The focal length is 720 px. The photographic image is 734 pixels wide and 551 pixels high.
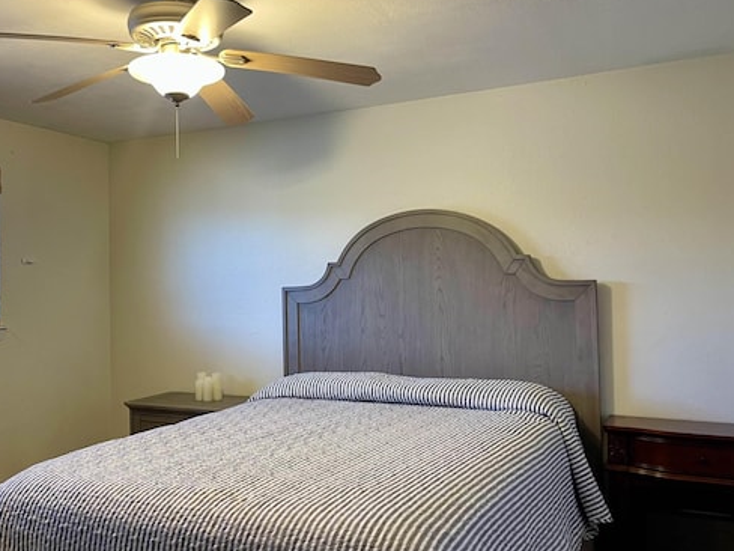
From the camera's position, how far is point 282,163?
406 centimetres

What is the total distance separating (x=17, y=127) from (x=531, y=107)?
2791mm

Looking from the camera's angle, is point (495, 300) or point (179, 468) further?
point (495, 300)

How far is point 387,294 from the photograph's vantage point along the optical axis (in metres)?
3.68

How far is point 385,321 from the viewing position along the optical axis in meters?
3.69

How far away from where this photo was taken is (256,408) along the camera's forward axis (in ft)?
10.4

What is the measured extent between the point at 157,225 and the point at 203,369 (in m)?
0.96

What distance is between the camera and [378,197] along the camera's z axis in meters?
3.81

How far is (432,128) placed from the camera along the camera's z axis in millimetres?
3693

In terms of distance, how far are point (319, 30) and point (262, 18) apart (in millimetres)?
238

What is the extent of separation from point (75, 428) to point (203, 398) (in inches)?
38.3

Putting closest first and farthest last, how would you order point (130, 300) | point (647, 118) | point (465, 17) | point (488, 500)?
point (488, 500) < point (465, 17) < point (647, 118) < point (130, 300)

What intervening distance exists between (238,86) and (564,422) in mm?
2063

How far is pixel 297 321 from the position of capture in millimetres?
3895

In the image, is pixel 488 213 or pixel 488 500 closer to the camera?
pixel 488 500

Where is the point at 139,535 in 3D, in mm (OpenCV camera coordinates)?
(-581, 662, 1800)

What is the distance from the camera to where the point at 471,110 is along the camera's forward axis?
3.60 metres

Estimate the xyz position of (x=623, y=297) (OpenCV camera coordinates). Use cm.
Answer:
(115, 10, 330)

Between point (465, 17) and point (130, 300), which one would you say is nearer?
point (465, 17)

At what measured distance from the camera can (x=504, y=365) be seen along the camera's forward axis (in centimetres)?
344

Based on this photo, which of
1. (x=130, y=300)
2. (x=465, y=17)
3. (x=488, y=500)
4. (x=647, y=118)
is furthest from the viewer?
(x=130, y=300)

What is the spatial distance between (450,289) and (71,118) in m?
2.27

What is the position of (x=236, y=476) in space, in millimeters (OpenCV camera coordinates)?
(-371, 571, 2023)
